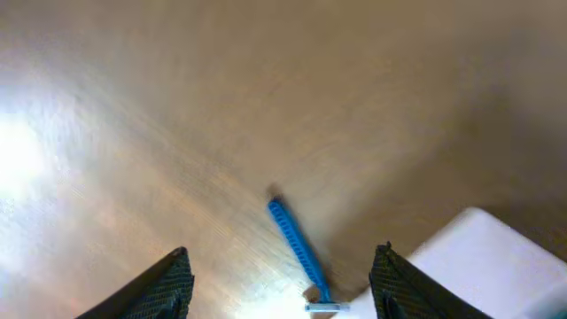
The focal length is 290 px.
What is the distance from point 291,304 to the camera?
26.5cm

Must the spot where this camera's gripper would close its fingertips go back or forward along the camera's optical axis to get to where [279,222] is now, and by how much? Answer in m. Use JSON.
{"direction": "forward", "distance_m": 0.144}

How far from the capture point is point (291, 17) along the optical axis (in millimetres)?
209

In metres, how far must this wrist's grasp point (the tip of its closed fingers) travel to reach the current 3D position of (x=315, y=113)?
0.149

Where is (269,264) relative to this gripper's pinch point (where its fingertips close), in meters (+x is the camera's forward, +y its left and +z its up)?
(0.160, 0.012, -0.059)

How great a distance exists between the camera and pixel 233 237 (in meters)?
0.250

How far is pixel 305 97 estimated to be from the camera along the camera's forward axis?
0.222 m

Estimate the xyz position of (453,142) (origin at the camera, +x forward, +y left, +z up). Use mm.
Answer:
(228, -134, 14)

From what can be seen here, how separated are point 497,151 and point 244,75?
0.210 metres

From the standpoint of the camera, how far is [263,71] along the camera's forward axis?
0.716 ft

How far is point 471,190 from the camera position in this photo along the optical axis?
0.237m

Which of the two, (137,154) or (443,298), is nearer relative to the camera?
(443,298)

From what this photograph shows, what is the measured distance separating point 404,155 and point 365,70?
7.5cm

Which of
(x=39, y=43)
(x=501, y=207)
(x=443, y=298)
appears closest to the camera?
(x=443, y=298)

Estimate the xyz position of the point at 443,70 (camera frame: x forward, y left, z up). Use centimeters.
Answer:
(21.5, -12.0, 6.8)

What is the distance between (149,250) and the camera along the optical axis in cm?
25.4

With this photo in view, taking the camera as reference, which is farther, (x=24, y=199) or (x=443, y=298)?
(x=24, y=199)

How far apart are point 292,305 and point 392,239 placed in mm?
109

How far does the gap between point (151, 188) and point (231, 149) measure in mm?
76

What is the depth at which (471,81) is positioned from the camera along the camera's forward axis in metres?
0.217

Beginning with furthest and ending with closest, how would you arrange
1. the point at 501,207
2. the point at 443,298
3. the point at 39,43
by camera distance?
1. the point at 501,207
2. the point at 39,43
3. the point at 443,298

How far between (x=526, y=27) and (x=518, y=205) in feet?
0.459

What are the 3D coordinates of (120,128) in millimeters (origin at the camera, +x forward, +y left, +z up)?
(229, 132, 25)

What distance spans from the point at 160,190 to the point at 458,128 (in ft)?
0.808

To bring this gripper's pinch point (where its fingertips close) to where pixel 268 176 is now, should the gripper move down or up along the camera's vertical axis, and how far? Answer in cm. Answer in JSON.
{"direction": "up", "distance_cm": 2.0}

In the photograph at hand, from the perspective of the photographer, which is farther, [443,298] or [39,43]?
[39,43]

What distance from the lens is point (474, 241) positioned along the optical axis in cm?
24.5
